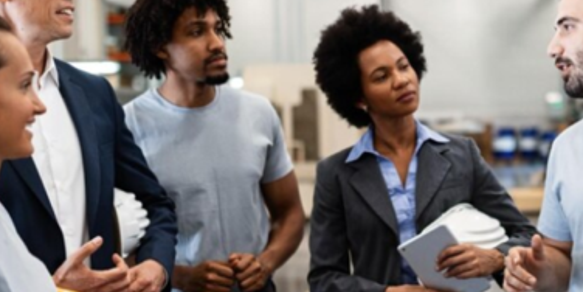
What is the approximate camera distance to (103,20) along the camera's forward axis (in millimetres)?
13815

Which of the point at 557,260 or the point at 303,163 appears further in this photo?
the point at 303,163

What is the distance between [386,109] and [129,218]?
0.75m

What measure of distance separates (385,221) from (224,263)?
1.57 feet

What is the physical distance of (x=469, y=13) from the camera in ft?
49.3

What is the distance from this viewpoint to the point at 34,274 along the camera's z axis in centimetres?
136

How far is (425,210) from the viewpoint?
7.01ft

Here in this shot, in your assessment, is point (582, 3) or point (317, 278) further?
point (317, 278)

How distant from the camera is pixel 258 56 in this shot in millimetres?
16145

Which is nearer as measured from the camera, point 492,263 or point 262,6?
point 492,263

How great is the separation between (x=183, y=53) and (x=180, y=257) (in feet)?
1.90

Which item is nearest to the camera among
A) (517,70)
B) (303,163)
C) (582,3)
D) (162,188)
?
(582,3)

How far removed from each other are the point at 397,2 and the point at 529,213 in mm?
7675

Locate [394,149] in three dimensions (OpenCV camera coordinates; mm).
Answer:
(288, 11, 2285)

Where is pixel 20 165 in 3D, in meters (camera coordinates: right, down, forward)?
(-0.53, 0.04, 1.71)

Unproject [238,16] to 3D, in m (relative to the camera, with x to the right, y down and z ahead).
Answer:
(-1.01, -2.51, 16.27)

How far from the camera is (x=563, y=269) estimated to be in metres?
1.87

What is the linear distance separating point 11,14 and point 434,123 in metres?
12.4

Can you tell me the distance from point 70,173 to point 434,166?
92cm

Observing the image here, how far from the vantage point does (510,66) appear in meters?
14.9

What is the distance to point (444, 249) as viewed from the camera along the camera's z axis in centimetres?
190

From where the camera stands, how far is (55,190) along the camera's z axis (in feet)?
6.08

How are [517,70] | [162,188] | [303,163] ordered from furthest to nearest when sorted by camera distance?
[517,70] > [303,163] > [162,188]
